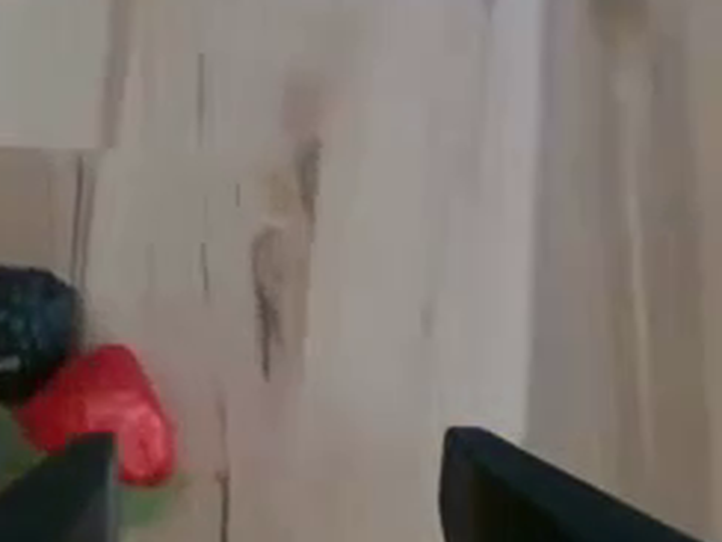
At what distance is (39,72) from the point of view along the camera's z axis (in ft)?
0.700

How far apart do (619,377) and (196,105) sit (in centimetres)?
10.5

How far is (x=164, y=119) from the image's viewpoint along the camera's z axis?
211mm

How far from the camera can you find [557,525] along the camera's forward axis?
81mm

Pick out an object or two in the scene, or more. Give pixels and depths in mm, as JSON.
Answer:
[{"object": "dark berry", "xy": [19, 318], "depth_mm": 181}]

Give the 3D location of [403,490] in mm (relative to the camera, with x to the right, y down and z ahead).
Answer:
(8, 43, 193)

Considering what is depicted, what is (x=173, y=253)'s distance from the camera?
0.204 metres

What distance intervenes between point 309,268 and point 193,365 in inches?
1.25

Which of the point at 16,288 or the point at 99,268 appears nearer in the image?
the point at 16,288

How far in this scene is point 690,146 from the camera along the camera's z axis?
0.211 meters

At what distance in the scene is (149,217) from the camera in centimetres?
20.6

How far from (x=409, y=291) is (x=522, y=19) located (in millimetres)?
65

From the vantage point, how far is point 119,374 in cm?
17.9

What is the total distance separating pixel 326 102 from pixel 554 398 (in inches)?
3.07

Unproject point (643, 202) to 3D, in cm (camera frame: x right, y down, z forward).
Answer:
(5.6, -1.4, 20.8)

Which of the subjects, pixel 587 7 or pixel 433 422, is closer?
pixel 433 422

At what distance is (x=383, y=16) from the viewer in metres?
0.217
